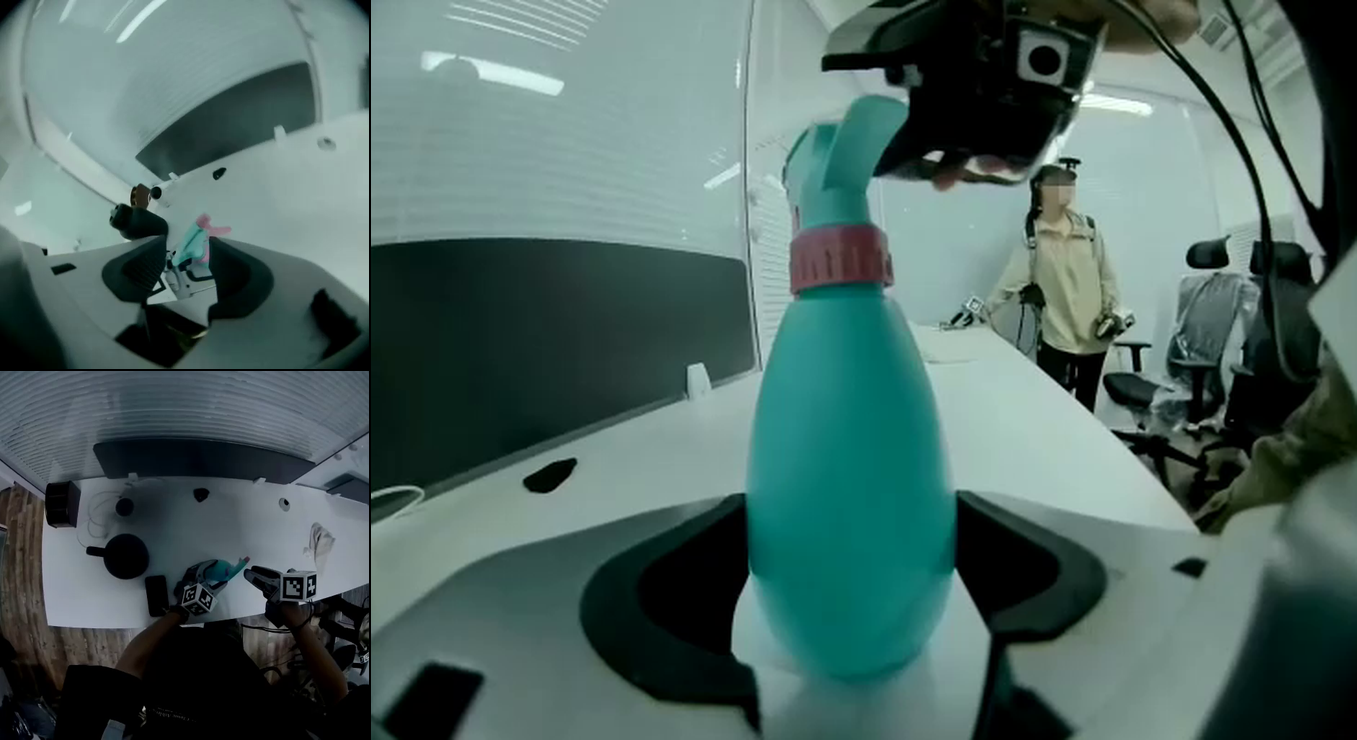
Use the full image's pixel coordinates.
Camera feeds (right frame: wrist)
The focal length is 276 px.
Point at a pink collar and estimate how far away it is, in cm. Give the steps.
Location: (841, 257)
Opposite edges: (791, 264), (888, 252)
Apparent size = sqrt((888 - 791)^2 + (264 - 252)^2) = 98 px
Real size ≈ 2.6 cm
Depth = focal length * real size / apparent size = 276 * 2.6 / 98 = 7.3 cm
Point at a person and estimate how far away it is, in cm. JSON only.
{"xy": [1066, 280], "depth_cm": 106.7}
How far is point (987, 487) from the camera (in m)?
0.178
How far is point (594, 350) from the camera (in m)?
0.280
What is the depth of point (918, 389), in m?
0.069
